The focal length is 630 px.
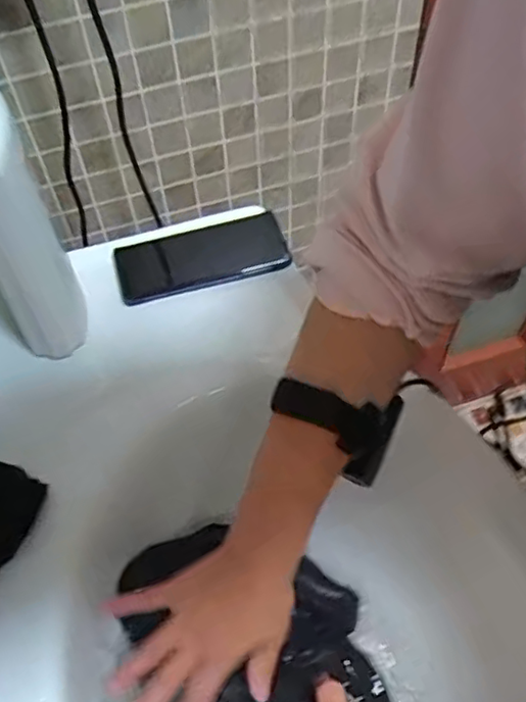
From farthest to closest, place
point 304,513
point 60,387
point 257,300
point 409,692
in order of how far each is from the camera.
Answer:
point 257,300
point 60,387
point 409,692
point 304,513

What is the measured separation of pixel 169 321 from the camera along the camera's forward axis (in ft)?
2.008

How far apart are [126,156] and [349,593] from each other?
53.7 cm

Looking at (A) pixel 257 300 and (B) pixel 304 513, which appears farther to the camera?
(A) pixel 257 300

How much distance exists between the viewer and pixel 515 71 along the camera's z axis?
0.244 meters

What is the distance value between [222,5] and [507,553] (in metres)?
0.586

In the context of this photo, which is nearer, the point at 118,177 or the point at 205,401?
the point at 205,401

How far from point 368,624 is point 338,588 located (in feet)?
0.135

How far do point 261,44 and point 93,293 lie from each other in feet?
1.032

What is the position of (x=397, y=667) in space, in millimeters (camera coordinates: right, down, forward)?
(110, 258, 500)

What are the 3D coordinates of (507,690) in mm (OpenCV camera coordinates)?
(191, 266, 480)

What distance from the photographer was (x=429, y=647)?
0.508 meters

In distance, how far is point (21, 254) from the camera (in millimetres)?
517

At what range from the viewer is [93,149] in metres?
0.726

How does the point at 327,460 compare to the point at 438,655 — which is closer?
the point at 327,460

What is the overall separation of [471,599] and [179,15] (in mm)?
608

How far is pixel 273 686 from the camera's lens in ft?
1.547

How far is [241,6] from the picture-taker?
66.8 cm

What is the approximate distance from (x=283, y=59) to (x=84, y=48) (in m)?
0.210

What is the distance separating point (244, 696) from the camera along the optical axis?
0.481 metres

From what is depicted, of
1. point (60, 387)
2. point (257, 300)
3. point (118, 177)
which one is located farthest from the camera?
point (118, 177)

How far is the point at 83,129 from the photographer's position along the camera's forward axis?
0.700 meters

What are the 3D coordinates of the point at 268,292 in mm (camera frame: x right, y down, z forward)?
(5, -55, 620)
